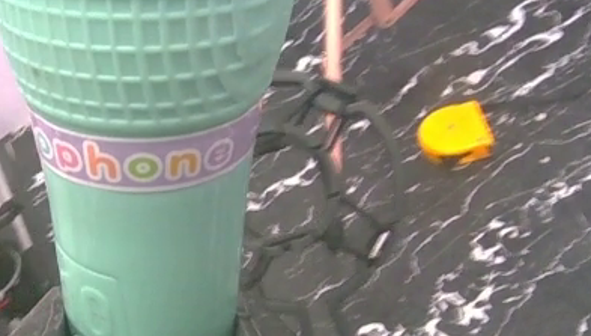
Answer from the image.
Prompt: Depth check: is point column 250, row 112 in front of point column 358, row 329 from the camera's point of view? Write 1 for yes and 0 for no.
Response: 1

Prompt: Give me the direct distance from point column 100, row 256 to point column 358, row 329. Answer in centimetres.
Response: 46.7

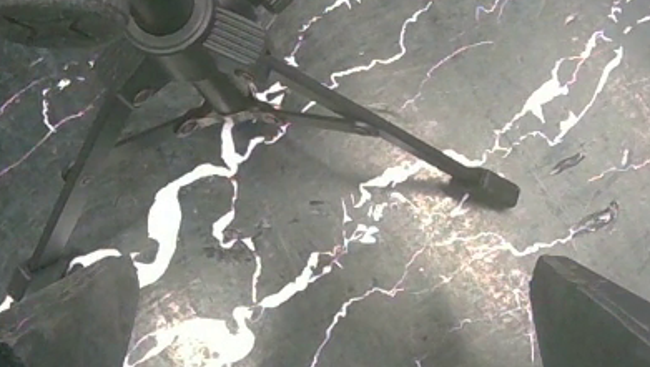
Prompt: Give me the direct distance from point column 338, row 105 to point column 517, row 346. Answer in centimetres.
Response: 10.6

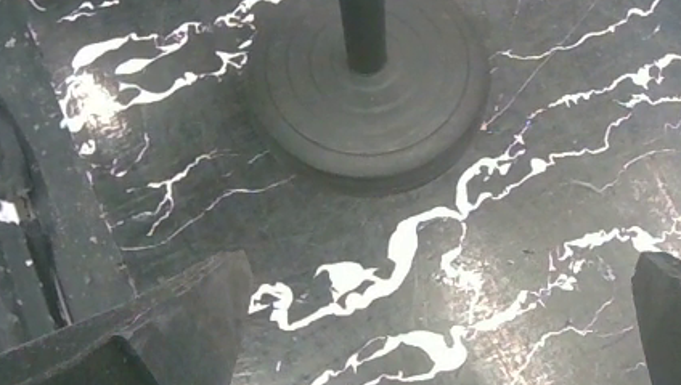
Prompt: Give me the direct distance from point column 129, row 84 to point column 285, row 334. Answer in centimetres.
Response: 13.6

